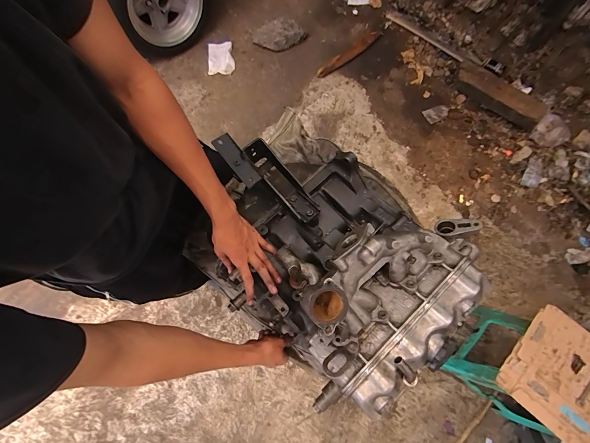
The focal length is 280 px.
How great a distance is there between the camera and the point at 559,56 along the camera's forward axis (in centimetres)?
127.5

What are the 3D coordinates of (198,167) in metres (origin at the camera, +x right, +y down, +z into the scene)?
(-0.149, -0.083, 0.436)

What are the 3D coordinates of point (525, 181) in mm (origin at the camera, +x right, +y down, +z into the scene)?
(1083, -187, 1333)

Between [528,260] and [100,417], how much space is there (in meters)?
1.93

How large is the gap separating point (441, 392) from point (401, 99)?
4.488 ft

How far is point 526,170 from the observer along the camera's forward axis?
4.406 feet

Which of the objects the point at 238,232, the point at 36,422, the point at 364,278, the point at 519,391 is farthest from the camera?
the point at 36,422

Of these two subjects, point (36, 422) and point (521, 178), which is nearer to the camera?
point (36, 422)

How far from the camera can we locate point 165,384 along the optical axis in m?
1.16

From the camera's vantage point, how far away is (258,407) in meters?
1.15

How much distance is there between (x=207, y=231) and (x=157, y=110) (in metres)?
0.37

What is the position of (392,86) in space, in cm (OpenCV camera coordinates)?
(50.3, -69.9, 146.8)

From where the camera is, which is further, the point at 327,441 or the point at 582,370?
the point at 327,441

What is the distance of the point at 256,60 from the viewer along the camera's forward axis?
4.853 ft

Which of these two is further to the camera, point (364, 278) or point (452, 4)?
point (452, 4)

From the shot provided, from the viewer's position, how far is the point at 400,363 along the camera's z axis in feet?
1.38

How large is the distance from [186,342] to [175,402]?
0.96 metres

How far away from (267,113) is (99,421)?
4.916ft

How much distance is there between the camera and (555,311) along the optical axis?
831 mm

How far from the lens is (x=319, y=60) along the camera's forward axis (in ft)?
4.92

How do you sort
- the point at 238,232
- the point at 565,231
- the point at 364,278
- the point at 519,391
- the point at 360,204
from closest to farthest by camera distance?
1. the point at 364,278
2. the point at 238,232
3. the point at 360,204
4. the point at 519,391
5. the point at 565,231

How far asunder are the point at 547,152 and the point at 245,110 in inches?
56.96

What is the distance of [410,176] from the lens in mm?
1383
